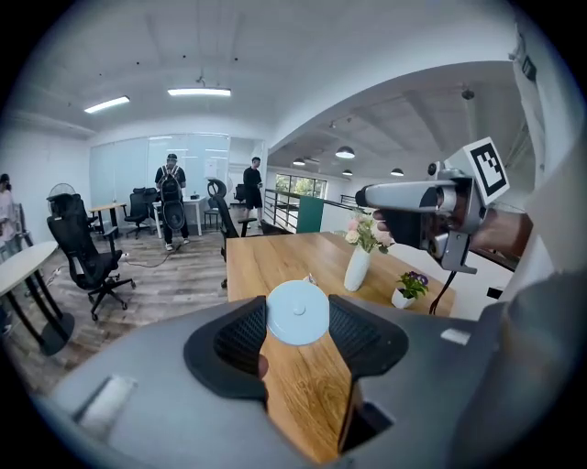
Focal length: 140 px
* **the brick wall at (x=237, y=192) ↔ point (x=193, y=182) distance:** not in this picture
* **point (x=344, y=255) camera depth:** 0.799 m
